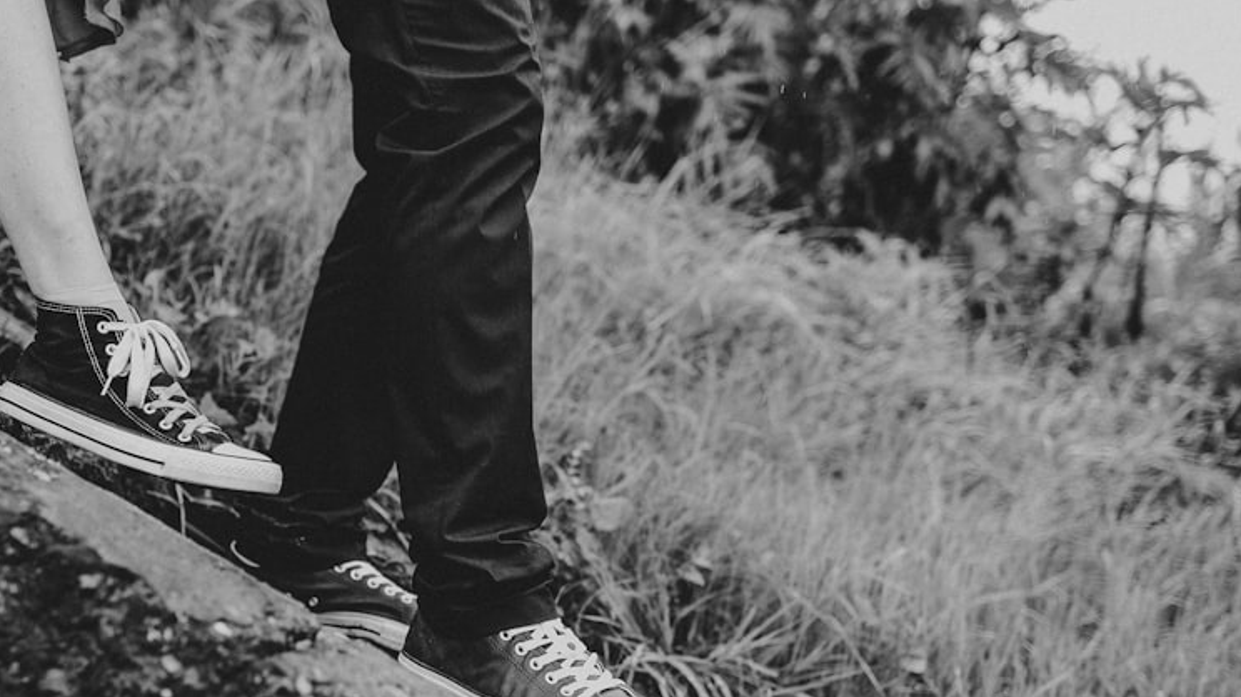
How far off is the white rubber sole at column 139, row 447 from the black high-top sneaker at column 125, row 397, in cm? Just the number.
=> 4.7
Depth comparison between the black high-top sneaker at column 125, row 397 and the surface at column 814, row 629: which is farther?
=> surface at column 814, row 629
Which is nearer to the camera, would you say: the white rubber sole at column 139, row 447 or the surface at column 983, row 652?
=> white rubber sole at column 139, row 447
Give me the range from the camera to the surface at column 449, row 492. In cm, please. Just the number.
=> 143.2
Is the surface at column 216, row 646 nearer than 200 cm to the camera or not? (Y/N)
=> Y
